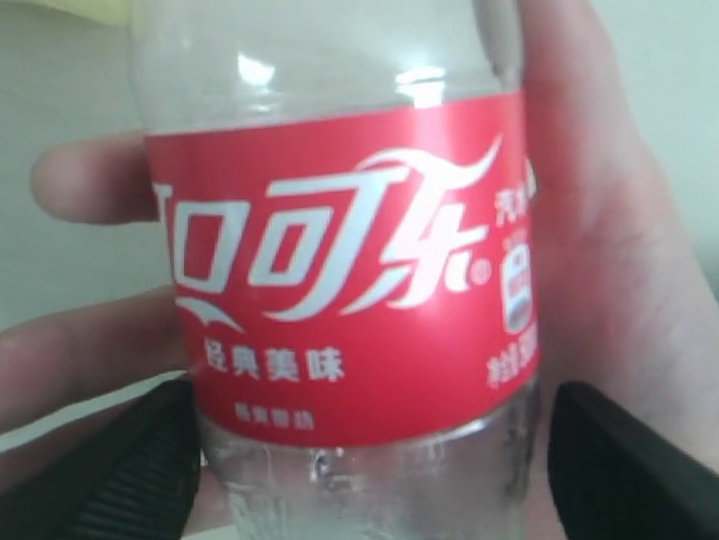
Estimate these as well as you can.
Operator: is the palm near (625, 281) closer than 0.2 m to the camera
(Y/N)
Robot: Y.
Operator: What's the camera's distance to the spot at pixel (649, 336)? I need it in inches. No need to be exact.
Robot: The spot at pixel (649, 336) sits about 4 in away.
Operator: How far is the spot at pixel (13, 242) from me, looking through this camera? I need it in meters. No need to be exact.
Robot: The camera is 0.21 m from the spot at pixel (13, 242).
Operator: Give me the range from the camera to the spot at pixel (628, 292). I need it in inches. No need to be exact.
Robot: I'd say 4 in.
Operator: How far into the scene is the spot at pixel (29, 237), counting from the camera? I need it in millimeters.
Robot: It's about 210 mm away.
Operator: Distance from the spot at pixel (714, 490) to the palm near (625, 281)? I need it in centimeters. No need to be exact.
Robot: They're about 4 cm apart.
